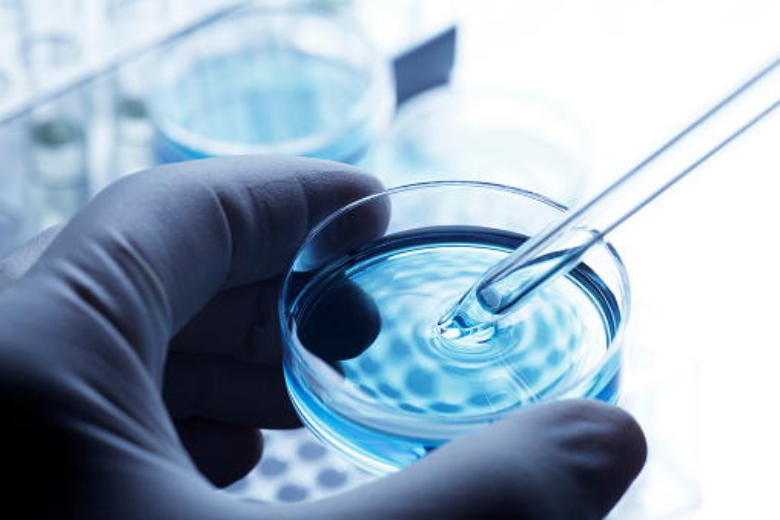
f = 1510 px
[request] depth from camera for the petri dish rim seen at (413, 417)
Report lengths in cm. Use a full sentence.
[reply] The petri dish rim seen at (413, 417) sits 25.1 centimetres from the camera.
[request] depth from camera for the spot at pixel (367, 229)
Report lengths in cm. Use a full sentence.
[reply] The spot at pixel (367, 229) sits 29.6 centimetres from the camera.
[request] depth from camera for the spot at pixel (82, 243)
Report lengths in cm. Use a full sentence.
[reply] The spot at pixel (82, 243) sits 26.9 centimetres from the camera.
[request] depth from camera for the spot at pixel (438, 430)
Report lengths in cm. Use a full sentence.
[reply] The spot at pixel (438, 430) sits 25.4 centimetres from the camera.
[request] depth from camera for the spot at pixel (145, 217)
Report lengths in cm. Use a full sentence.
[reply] The spot at pixel (145, 217) sits 27.6 centimetres from the camera.
